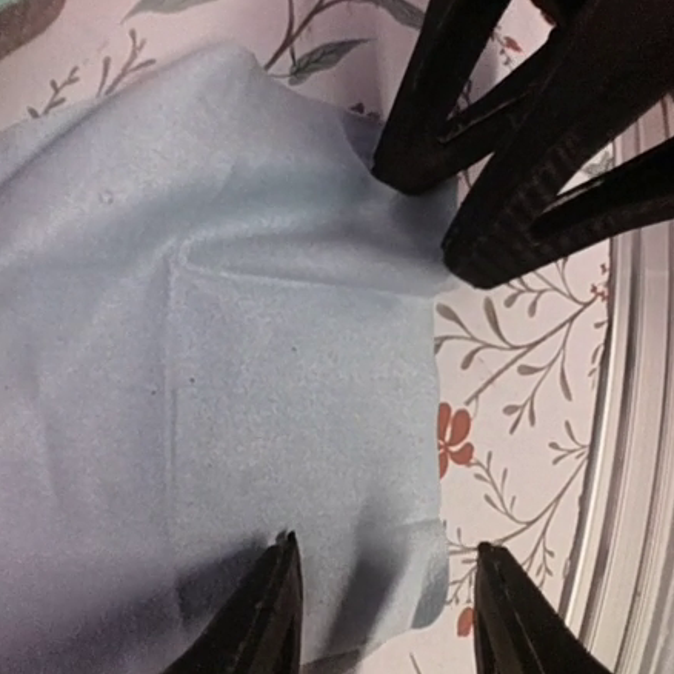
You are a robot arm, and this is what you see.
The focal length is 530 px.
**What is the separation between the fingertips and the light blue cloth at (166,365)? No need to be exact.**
approximately 0.06 m

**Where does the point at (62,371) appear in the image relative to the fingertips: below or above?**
above

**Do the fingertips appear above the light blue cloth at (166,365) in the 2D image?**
no

